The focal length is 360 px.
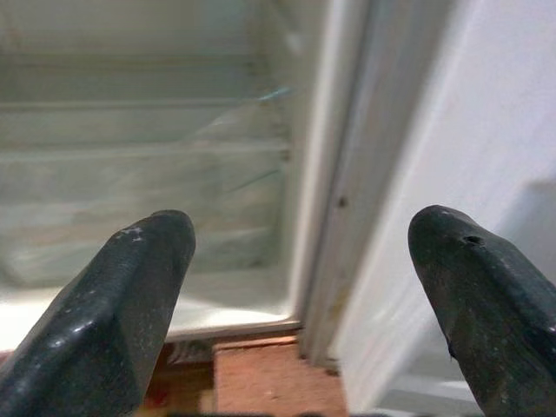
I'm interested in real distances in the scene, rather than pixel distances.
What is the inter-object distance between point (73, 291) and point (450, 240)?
0.078 metres

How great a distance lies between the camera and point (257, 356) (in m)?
0.490

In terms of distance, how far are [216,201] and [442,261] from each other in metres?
0.360

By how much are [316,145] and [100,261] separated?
241 mm

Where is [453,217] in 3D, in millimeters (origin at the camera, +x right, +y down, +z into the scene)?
(44, 3, 89)

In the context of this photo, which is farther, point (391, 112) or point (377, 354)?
point (377, 354)

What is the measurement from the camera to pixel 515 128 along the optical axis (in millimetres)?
133

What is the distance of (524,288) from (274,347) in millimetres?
479

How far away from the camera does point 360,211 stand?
0.266 m

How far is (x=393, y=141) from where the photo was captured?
218 mm

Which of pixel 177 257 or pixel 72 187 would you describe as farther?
pixel 72 187

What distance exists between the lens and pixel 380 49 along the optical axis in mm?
195

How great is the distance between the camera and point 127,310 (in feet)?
0.201

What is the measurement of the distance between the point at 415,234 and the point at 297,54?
0.253 m

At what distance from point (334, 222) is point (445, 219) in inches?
7.85

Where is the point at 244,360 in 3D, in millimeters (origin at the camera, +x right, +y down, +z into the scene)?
(-48, 211, 486)

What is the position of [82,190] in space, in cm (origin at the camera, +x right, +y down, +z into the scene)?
(-21.3, -1.8, 38.2)

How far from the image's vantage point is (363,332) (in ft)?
1.025

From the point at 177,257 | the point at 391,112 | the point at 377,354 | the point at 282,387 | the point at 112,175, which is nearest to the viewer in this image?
the point at 177,257

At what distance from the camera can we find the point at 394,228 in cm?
23.9

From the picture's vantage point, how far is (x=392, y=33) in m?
0.187

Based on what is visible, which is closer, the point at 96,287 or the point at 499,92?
the point at 96,287

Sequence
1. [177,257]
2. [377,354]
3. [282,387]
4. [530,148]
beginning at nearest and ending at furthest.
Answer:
[177,257] → [530,148] → [377,354] → [282,387]
